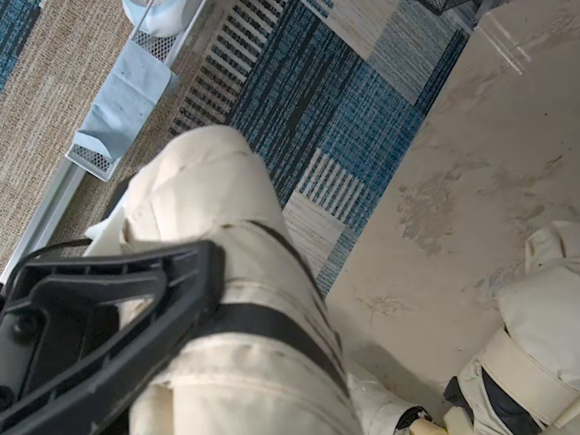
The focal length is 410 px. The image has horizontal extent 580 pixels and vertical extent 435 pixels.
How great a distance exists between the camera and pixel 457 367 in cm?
39.9

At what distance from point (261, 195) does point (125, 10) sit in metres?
0.47

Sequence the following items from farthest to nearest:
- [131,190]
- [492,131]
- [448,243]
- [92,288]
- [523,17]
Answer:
[523,17] → [492,131] → [448,243] → [131,190] → [92,288]

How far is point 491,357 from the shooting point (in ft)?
1.07

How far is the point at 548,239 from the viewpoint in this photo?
333 mm

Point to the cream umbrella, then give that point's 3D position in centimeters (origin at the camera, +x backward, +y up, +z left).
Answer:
(241,406), at (-7.3, -3.3, 0.9)

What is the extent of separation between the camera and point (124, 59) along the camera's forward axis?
17.36 inches

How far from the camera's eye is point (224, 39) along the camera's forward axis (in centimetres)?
58.8

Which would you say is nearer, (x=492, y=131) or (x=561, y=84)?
(x=561, y=84)

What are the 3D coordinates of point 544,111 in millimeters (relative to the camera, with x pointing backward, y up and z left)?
(-474, 100, -264)

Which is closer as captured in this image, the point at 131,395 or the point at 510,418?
the point at 131,395

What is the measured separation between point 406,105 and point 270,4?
0.867 ft

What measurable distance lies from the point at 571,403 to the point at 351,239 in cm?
42.3

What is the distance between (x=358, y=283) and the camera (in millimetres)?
579

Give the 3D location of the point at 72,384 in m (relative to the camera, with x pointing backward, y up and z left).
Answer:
(-0.086, -0.035, 0.050)

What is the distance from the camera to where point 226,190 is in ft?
0.37

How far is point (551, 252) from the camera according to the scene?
1.070 ft

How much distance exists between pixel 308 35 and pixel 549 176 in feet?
1.21
